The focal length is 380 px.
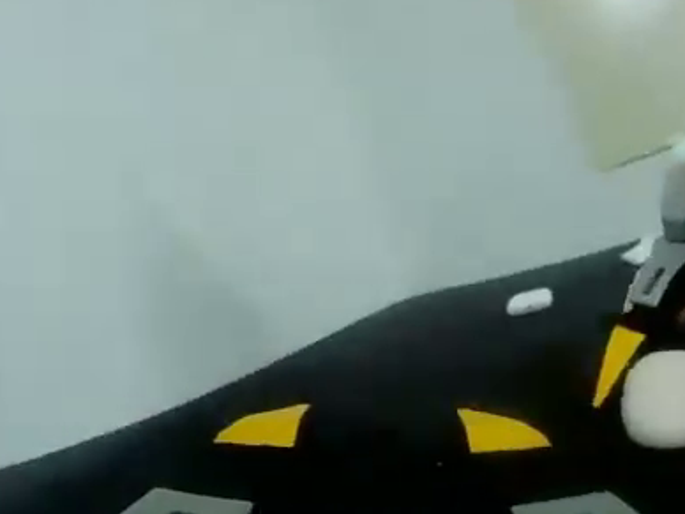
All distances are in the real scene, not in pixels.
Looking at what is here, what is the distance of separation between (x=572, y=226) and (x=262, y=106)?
674 mm

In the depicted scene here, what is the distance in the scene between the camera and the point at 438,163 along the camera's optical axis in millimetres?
782

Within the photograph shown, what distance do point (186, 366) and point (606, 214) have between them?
785 mm

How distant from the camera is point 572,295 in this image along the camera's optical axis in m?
0.40

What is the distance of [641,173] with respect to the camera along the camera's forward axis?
0.51 meters

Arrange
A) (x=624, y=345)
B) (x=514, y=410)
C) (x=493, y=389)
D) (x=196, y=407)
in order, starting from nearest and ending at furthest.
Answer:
(x=624, y=345)
(x=514, y=410)
(x=493, y=389)
(x=196, y=407)

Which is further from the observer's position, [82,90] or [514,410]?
[82,90]

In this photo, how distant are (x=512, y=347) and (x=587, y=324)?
0.252 ft

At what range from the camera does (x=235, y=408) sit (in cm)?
41.1

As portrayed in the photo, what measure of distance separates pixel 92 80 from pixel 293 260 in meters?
0.51

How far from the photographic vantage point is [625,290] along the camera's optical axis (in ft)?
1.06

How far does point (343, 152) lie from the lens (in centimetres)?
86.0

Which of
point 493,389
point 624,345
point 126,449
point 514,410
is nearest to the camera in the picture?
point 624,345

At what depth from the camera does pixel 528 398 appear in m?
0.22

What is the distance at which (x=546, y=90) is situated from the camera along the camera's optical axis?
23.37 inches

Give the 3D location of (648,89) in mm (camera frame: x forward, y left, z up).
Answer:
(458, -551, 304)

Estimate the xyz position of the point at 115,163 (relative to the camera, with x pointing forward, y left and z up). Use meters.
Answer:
(0.507, 0.368, 0.142)

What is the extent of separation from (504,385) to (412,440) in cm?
8.4

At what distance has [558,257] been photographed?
65.8cm

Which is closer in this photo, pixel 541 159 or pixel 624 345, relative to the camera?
pixel 624 345

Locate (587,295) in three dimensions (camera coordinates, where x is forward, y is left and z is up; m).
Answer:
(0.372, -0.286, -0.050)

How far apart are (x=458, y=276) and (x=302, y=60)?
63.1 cm
